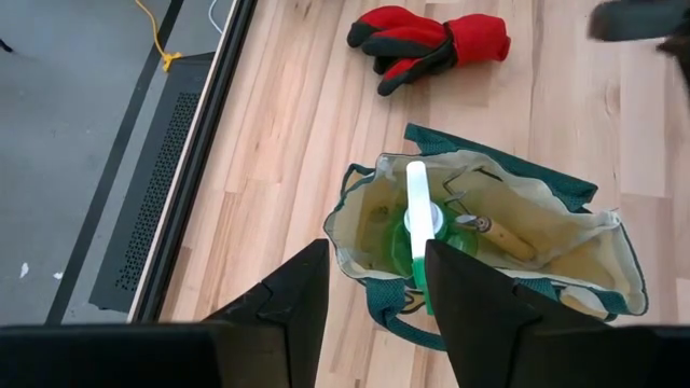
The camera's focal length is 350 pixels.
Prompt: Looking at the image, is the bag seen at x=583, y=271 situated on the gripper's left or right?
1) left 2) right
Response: 2

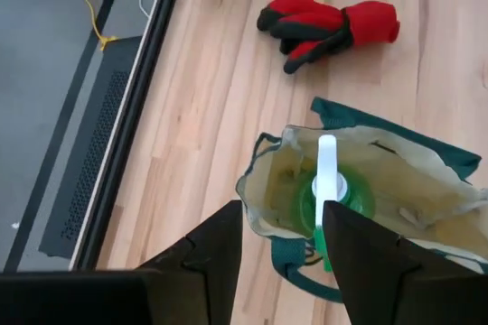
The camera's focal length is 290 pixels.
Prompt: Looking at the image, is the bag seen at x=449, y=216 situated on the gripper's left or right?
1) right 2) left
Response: 1

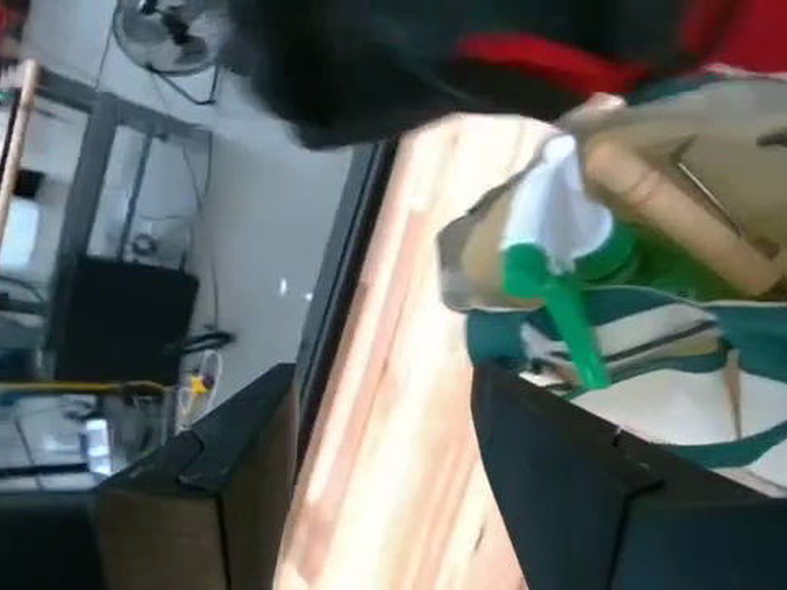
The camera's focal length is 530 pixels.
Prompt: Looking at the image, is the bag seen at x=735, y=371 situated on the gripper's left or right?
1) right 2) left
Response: 1

